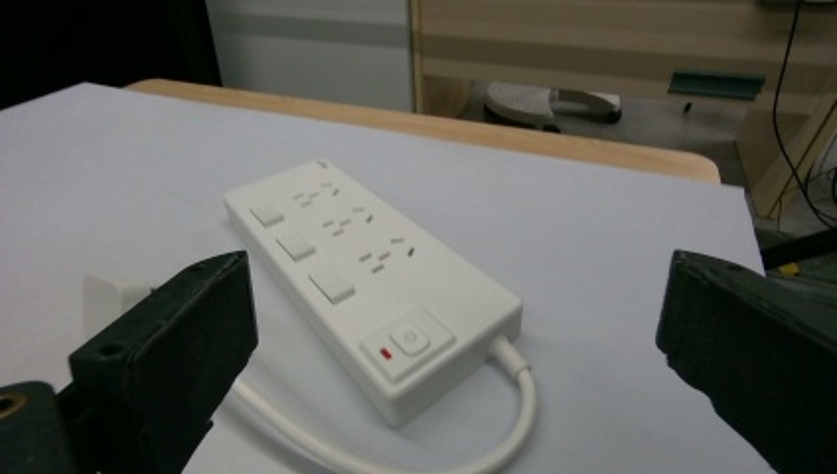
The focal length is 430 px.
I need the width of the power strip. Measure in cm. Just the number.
8.5
